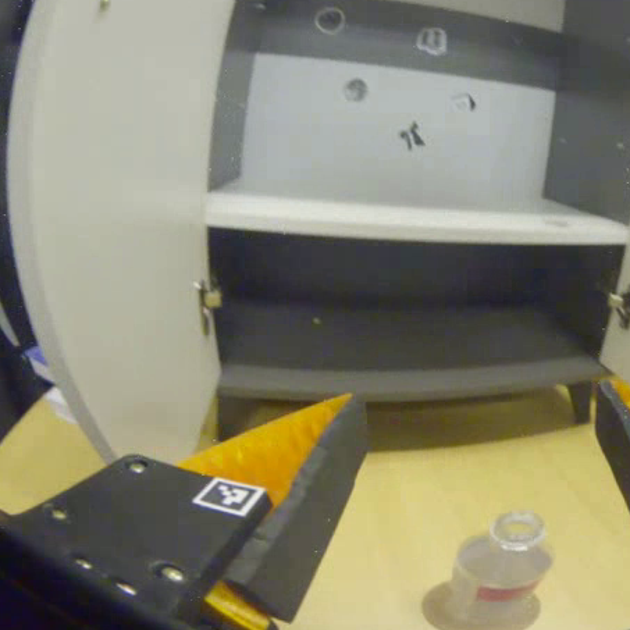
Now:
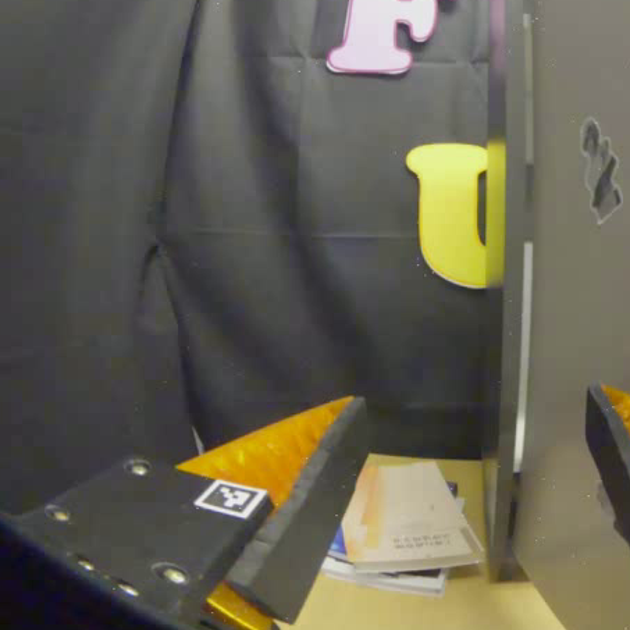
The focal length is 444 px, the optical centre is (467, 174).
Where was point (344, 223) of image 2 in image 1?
hidden
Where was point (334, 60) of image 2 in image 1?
out of view
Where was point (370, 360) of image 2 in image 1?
hidden
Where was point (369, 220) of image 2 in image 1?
hidden
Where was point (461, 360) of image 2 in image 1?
hidden
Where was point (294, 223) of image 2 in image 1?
hidden
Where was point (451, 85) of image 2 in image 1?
out of view
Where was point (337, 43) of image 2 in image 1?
out of view
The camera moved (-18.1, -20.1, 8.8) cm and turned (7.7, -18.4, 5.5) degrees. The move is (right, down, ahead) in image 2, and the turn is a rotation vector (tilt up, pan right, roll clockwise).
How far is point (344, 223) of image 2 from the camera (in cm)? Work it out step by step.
Match in image 1: hidden, so can't triangulate
Estimated depth ≈ 81.4 cm
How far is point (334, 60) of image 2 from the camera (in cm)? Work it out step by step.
Match in image 1: out of view, so can't triangulate
Estimated depth ≈ 89.6 cm
